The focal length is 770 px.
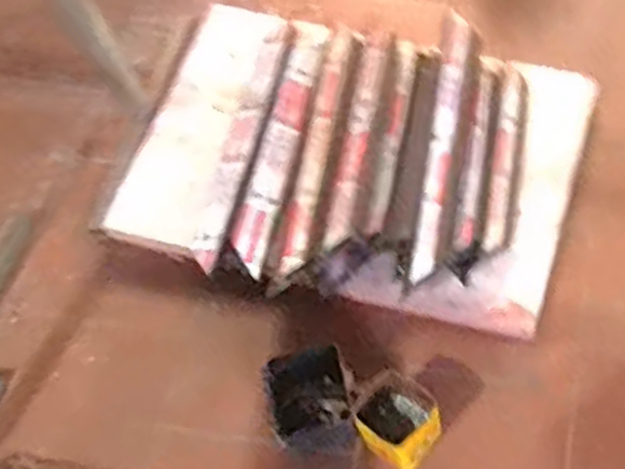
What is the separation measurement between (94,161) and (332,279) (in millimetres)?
641

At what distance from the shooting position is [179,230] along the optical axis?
66.27 inches

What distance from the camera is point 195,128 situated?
1.873 m

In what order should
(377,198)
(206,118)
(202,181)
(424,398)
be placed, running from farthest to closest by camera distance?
(206,118) → (202,181) → (377,198) → (424,398)

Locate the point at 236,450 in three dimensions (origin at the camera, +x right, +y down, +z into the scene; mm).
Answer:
(-151, 434, 1563)

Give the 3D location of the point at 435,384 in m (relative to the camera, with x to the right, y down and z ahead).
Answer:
(0.246, 0.299, 1.513)

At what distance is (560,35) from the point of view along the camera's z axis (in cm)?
196.1

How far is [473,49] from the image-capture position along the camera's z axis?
5.505 feet

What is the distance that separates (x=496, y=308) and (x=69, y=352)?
0.885 metres

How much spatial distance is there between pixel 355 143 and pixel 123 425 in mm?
739

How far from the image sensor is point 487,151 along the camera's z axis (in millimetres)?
1604

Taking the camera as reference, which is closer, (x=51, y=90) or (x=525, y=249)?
(x=525, y=249)

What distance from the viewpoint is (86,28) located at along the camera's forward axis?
197.8cm

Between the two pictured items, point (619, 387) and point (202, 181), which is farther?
point (202, 181)

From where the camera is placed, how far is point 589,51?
6.333ft

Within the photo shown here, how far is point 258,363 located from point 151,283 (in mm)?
287

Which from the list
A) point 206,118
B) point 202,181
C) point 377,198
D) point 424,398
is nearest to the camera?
point 424,398

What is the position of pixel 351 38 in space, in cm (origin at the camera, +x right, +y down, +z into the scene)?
(9.8, -43.4, 181.9)

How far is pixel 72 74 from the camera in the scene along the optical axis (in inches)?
77.55

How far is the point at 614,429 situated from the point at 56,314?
1.168m

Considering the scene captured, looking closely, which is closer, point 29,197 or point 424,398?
point 424,398

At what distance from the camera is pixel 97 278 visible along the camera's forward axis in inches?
68.21

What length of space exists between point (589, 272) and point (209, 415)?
2.858 feet
